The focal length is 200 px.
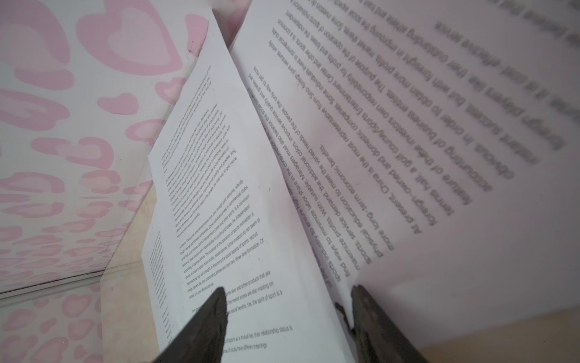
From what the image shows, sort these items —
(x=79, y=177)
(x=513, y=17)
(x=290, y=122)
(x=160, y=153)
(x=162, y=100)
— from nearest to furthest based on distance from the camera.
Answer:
1. (x=513, y=17)
2. (x=290, y=122)
3. (x=162, y=100)
4. (x=160, y=153)
5. (x=79, y=177)

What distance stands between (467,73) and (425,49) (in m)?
0.018

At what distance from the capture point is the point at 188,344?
6.3 centimetres

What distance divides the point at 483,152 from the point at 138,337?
0.516m

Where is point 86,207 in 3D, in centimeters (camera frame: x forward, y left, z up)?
(37.2, 37.1, -4.4)

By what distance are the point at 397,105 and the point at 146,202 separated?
0.376 meters

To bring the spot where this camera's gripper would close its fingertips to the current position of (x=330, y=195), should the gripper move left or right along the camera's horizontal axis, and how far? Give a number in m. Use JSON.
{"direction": "right", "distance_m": 0.023}

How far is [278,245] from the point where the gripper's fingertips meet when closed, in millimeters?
38

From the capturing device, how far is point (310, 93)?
0.116 m

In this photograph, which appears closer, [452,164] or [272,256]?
[452,164]

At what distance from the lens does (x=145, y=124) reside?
10.18 inches

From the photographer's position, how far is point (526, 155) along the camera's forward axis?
0.062 metres

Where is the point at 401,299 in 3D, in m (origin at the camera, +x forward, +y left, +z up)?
(0.084, -0.047, -0.046)

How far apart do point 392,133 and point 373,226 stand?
0.039 m

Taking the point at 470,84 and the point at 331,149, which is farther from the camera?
the point at 331,149

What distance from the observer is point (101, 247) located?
0.551 metres

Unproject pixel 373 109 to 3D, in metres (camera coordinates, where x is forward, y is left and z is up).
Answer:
(0.092, -0.039, 0.031)

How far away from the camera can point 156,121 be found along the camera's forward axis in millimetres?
261

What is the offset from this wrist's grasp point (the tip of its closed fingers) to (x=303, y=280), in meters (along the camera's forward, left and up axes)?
(0.023, -0.010, -0.002)

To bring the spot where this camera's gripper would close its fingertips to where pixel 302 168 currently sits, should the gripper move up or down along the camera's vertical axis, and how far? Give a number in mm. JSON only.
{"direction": "up", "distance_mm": 58}

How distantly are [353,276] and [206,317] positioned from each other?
0.066 m

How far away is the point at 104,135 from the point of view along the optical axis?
25.2 centimetres

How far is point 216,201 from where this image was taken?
18.2 centimetres

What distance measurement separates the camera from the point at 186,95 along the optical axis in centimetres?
22.2

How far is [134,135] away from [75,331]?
2.683 feet

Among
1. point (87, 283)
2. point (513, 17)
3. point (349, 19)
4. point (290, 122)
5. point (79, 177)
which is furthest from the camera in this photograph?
point (87, 283)
